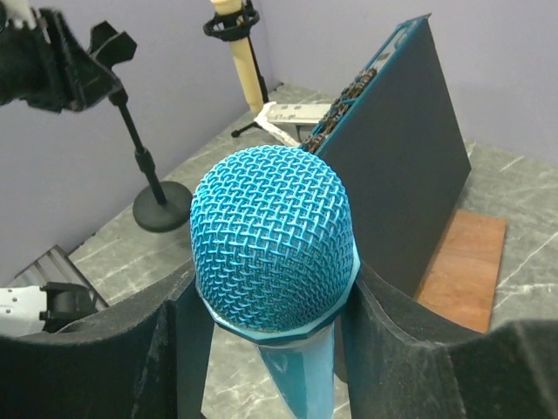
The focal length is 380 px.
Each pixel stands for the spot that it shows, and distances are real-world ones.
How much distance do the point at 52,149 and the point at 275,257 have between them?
31.42 inches

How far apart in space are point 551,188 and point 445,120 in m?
0.251

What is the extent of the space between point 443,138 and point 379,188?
0.199m

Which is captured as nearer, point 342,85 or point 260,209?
point 260,209

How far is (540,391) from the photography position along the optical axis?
0.096ft

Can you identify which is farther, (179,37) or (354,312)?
(179,37)

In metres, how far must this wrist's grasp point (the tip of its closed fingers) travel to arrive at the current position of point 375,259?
0.346

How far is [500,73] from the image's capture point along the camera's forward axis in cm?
64.7

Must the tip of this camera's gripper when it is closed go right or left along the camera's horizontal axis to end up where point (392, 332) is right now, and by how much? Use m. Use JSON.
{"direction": "right", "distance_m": 0.021}

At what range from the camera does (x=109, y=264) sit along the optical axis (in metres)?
0.766

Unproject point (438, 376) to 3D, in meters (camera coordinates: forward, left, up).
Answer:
(0.047, -0.020, -0.021)

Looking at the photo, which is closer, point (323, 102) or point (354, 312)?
point (354, 312)

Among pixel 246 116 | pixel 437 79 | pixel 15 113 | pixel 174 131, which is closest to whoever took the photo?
pixel 437 79

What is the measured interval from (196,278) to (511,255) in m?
0.622

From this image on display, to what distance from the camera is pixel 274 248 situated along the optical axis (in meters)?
0.087

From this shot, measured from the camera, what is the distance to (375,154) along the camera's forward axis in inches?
18.03

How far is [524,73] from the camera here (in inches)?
24.31

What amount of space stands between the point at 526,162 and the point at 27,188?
3.141 ft

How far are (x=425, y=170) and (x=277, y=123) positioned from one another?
232 millimetres

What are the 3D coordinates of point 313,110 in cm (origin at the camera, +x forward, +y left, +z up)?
(49.1, -4.5, 12.9)

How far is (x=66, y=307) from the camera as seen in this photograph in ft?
1.773

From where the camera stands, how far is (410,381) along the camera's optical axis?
51 millimetres

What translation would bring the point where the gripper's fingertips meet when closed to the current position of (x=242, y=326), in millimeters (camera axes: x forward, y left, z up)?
(-51, 9, -12)

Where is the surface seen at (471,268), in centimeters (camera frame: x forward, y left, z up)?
(57.5, -29.9, -9.1)

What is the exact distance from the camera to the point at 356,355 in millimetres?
96

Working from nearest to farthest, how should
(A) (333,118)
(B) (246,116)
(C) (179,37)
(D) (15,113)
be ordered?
(A) (333,118)
(D) (15,113)
(C) (179,37)
(B) (246,116)

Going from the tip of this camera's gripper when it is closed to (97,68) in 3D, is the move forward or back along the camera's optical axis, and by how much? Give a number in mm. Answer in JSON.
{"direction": "forward", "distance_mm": 289}
